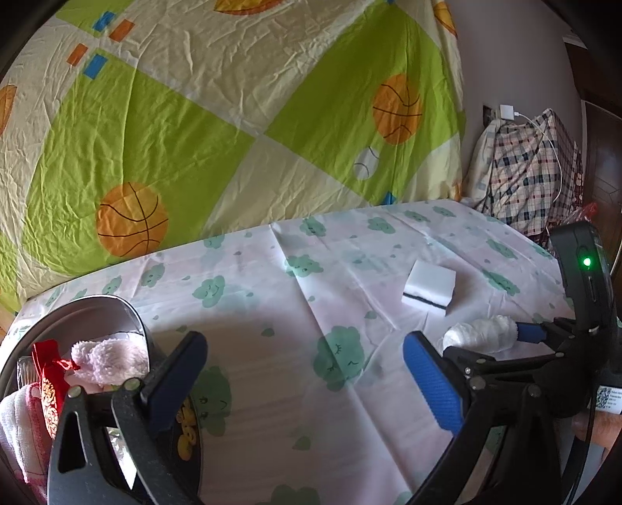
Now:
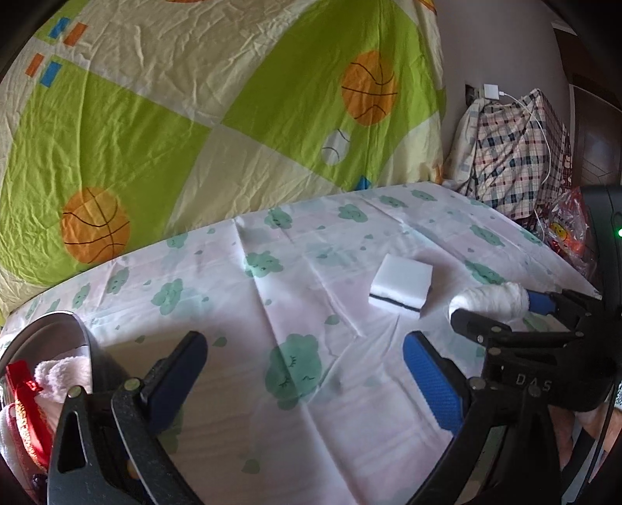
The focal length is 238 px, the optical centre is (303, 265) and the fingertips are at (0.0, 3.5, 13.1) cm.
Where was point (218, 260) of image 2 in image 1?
[258, 261]
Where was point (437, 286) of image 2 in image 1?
[458, 290]
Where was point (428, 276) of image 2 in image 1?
[453, 279]
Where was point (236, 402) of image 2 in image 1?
[287, 385]
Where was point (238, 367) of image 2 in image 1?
[288, 354]
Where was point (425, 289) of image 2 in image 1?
[450, 290]
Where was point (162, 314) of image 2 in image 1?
[204, 307]
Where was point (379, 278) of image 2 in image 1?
[411, 280]
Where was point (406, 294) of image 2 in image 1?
[435, 293]
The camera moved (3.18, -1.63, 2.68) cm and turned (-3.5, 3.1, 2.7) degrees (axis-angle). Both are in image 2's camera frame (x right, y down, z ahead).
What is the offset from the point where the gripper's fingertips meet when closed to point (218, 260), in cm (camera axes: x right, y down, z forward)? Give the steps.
Same point in image 1: (258, 261)
Lens distortion: too large to triangulate
Depth ≈ 30.7 cm
Right of the camera ≈ -11.6 cm
Down from the camera ≈ -0.7 cm
Offset = (right, down, depth) − fingertips = (-11.6, -0.7, 30.7) − (0.0, 3.5, 13.1) = (-11.6, -4.2, 17.6) cm
Between the fingers? no
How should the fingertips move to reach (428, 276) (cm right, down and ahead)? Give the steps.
Same point in image 1: (453, 279)
Lens distortion: significant, but it mostly cancels in the depth
With the camera's turn undone = (453, 279) rotated by (3.5, -3.1, -2.7) degrees = (436, 258)
Disparity in y = 258 − 276 = -18 px
Pixels from centre = 258 − 265 = -7 px
Depth = (focal length × move down − pixels from centre × move ahead) / disparity = (238 × (-1.63) − (-7) × 2.68) / (-18) = (-387.94 − (-18.76)) / (-18) = -369.18 / (-18) = 20.5 cm
Right of the camera ≈ 11.9 cm
Down from the camera ≈ 1.0 cm
Offset = (right, down, depth) − fingertips = (11.9, 1.0, 20.5) − (0.0, 3.5, 13.1) = (11.9, -2.5, 7.4) cm
Between the fingers? no
